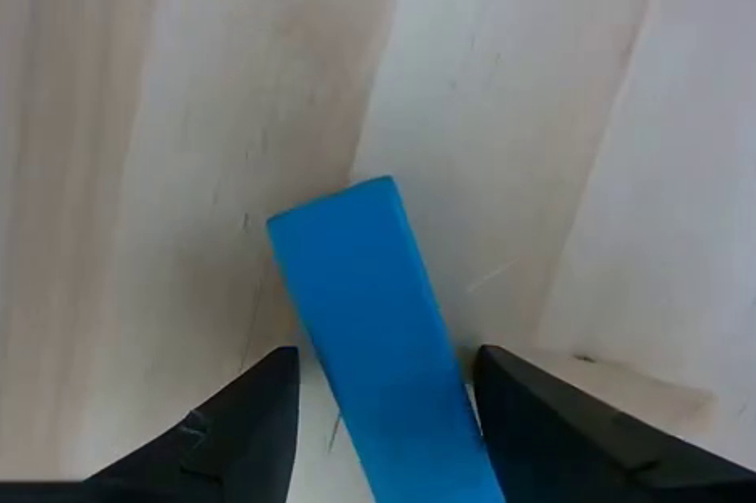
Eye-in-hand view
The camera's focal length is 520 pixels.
Work out how much the end effector should move sideways and vertically to point at the small solid blue rectangular brick at pixel (346, 254).
A. left: 11 mm, then up: 28 mm
B. left: 11 mm, then down: 28 mm
Answer: A
